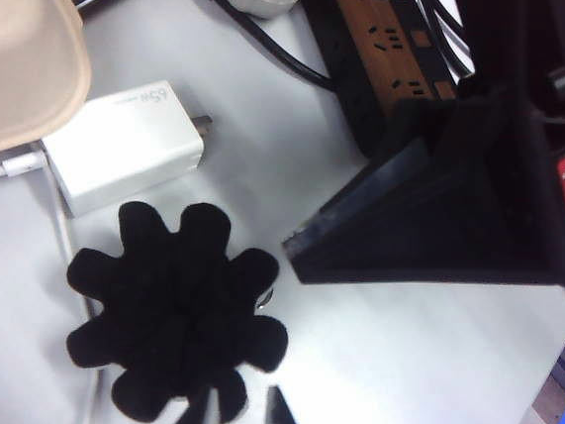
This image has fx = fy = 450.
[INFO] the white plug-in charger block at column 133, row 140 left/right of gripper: left
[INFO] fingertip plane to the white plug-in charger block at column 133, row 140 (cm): 14
